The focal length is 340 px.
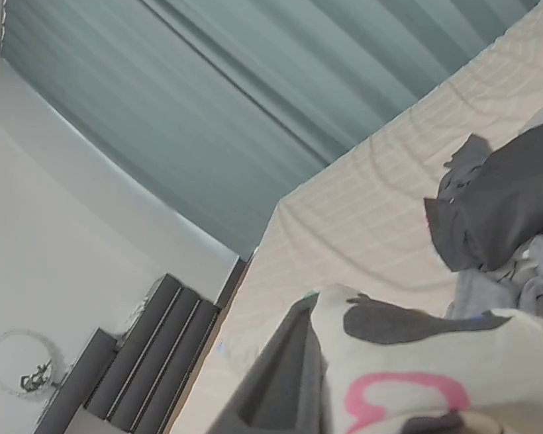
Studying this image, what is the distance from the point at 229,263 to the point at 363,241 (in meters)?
2.390

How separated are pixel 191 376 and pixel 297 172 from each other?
1.783m

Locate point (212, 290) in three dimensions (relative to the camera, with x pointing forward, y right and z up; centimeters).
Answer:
(304.6, -51.1, -64.3)

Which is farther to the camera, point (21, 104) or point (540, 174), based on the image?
point (21, 104)

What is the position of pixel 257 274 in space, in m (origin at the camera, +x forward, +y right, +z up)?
(1.505, -0.062, -0.245)

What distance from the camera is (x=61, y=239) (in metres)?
2.750

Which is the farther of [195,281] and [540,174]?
[195,281]

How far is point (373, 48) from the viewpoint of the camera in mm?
1291

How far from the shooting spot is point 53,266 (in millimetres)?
2664

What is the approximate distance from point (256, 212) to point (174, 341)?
1.220 m

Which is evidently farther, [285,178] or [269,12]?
[285,178]

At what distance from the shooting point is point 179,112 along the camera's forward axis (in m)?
2.051

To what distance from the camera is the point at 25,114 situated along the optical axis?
2.537 metres

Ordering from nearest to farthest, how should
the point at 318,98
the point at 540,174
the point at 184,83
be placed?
the point at 540,174 < the point at 318,98 < the point at 184,83

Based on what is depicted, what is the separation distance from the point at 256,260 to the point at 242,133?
77.2 cm

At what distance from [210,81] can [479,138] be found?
4.812ft

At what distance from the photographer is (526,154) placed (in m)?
0.373

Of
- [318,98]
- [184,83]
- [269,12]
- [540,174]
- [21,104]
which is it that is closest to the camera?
[540,174]

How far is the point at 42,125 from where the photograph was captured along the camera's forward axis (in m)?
2.604

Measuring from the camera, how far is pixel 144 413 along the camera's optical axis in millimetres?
2407

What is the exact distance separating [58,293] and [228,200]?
1.589 meters

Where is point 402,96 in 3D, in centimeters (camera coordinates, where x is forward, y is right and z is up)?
(141.2, 59.9, 53.4)

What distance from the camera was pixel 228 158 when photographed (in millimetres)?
2188
